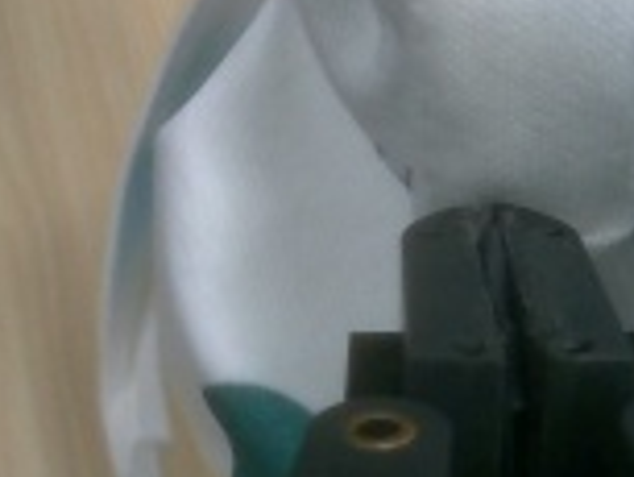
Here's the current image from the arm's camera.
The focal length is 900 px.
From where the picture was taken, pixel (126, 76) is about 34.0 cm away.
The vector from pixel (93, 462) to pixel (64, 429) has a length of 1.4 cm.
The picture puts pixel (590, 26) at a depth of 9.8 cm.
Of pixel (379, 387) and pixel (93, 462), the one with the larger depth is pixel (93, 462).
